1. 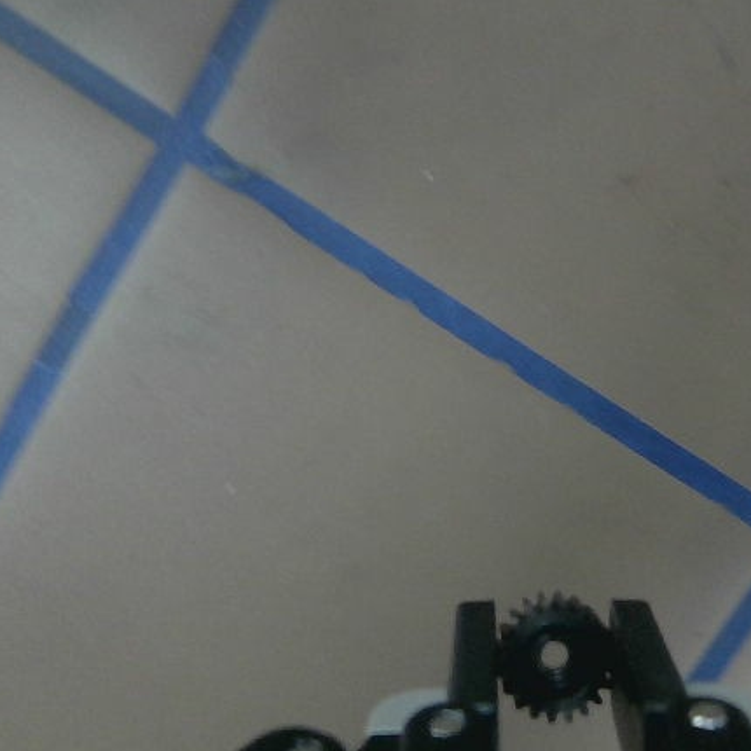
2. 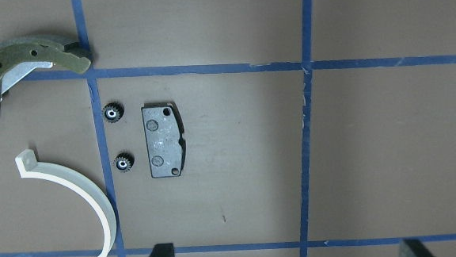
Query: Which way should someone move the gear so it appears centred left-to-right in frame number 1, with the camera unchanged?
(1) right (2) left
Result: 2
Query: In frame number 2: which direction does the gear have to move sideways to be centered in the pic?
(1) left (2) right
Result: 2
